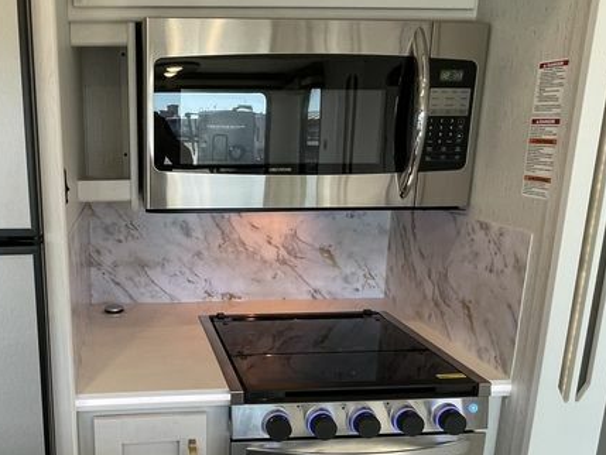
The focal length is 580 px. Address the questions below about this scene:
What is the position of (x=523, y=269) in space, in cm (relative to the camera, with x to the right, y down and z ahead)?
(45, 10, 143)

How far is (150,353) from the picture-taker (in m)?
1.41

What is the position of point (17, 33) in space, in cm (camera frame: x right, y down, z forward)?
(-51, -35, 97)

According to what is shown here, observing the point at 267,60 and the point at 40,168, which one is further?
the point at 267,60

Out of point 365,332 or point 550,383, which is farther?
point 365,332

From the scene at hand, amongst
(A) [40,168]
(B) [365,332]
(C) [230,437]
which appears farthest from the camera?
(B) [365,332]

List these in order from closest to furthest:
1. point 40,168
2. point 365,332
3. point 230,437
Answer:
point 40,168 < point 230,437 < point 365,332

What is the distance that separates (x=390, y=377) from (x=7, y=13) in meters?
1.11

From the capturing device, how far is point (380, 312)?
6.22ft

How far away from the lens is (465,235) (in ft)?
5.40

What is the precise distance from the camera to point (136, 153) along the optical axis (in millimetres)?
1431

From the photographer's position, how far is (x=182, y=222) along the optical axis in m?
1.81

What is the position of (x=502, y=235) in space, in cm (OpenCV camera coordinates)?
(43, 3, 151)

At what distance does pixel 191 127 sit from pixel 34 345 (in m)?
0.62

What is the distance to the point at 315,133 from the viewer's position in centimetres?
147

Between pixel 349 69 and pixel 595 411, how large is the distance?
3.04ft

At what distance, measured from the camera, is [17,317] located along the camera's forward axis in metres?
1.03

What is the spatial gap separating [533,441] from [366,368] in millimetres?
369

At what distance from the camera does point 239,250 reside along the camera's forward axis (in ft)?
6.18

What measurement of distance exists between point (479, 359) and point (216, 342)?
646 millimetres

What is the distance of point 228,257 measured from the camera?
1.88 meters

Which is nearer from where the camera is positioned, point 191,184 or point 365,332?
point 191,184

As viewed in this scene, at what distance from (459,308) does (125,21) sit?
1139mm
